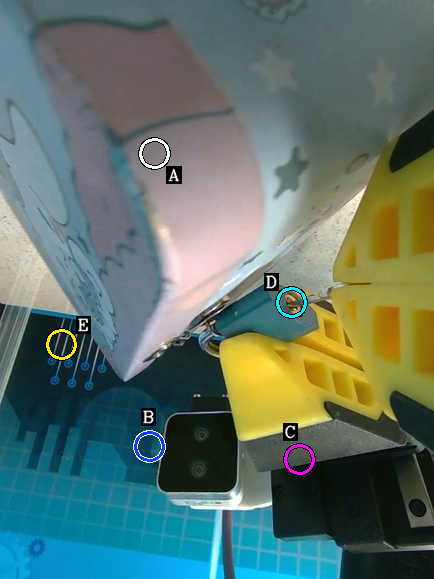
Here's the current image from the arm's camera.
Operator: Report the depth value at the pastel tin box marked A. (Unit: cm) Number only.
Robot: 4.5
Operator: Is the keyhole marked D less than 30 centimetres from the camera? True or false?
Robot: true
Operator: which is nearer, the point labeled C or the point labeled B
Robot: point labeled C
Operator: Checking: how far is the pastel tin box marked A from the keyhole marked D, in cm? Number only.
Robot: 7.8
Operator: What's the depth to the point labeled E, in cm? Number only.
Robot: 77.5
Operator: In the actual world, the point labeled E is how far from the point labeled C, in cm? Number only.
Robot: 74.7
